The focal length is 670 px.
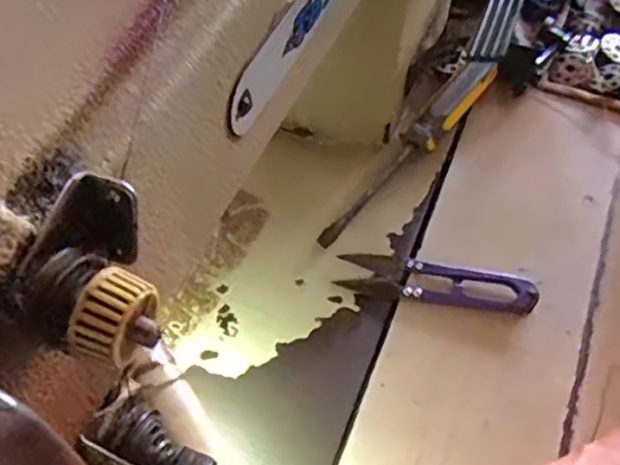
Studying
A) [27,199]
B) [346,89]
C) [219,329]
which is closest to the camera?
[27,199]

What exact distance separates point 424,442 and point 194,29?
0.736 feet

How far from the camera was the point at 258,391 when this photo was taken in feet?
1.029

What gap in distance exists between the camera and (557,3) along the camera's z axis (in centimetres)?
46.6

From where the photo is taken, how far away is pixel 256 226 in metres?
0.367

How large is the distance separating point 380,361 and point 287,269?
0.229 ft

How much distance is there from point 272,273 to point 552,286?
14.6 cm

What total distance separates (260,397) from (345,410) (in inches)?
1.57

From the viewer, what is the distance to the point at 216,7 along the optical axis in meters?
0.147

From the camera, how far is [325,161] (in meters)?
0.387

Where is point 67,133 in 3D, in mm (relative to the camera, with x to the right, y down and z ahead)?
(-43, -17, 118)

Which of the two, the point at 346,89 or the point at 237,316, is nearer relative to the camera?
the point at 237,316

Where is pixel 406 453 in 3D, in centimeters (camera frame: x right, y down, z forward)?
(4.3, 9.8, 29.8)

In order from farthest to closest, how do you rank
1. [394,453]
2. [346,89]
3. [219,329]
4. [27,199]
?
[346,89] → [219,329] → [394,453] → [27,199]

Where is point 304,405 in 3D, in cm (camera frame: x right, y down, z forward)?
(-0.2, 8.0, 31.0)

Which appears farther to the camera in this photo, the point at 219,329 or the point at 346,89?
the point at 346,89

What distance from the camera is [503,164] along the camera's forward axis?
15.64 inches

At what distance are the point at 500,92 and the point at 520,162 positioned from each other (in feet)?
0.179

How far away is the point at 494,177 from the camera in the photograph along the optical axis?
0.392m

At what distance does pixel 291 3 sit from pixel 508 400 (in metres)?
0.220

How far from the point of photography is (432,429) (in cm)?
30.6

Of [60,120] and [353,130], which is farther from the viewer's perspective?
[353,130]

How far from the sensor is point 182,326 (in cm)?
33.3
